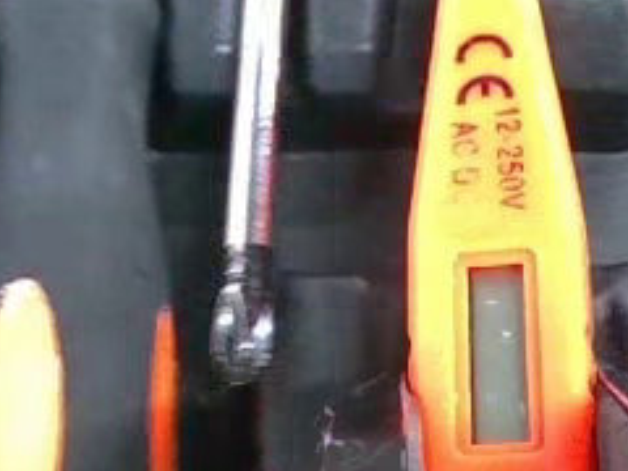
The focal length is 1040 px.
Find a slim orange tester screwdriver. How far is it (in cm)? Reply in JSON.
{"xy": [498, 378], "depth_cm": 9.1}
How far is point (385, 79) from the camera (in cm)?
11.8
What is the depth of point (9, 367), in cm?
10.0
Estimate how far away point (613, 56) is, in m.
0.114
